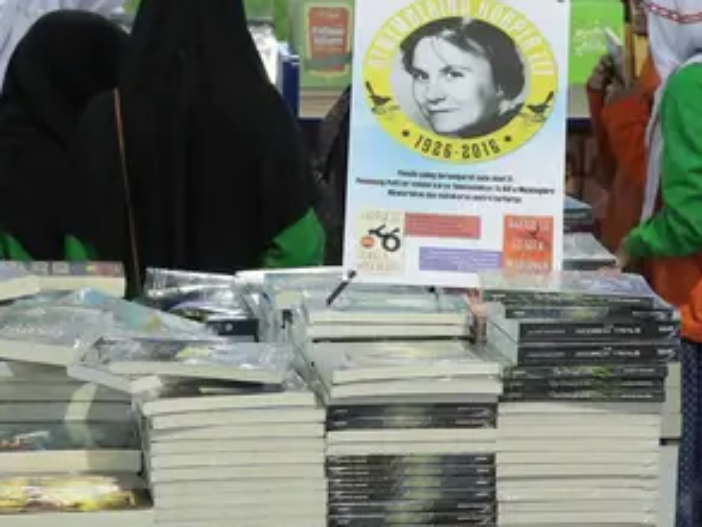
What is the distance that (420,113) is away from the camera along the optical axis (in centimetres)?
371

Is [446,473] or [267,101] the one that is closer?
[446,473]

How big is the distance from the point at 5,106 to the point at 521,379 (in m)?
1.80

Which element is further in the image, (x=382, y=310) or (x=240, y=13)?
(x=240, y=13)

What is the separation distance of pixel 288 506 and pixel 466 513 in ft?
0.81

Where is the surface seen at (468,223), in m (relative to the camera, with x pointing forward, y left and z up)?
(3.72, -0.18, 0.06)

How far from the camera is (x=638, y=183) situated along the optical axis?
5.19 meters

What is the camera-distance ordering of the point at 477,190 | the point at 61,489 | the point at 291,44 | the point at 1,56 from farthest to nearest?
the point at 291,44 → the point at 1,56 → the point at 477,190 → the point at 61,489

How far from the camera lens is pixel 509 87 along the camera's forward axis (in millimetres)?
3711

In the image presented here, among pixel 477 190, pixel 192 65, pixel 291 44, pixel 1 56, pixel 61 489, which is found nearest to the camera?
pixel 61 489

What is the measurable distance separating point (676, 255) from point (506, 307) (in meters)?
1.33

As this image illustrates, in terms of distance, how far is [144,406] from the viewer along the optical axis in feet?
9.95

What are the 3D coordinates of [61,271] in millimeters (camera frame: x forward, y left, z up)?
(3921, 471, -14)

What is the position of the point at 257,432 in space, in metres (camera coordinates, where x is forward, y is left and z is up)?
(3.04, 0.12, -0.21)

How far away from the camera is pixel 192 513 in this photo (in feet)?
9.91

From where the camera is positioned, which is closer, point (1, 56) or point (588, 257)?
point (588, 257)

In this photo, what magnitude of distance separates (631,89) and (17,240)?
68.7 inches

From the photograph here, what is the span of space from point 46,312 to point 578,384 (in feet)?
2.70

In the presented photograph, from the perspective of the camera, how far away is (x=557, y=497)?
3210mm

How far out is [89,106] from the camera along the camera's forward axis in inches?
178

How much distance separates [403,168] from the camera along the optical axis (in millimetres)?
3710

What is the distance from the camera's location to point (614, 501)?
3236 mm

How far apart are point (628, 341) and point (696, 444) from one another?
1417 millimetres
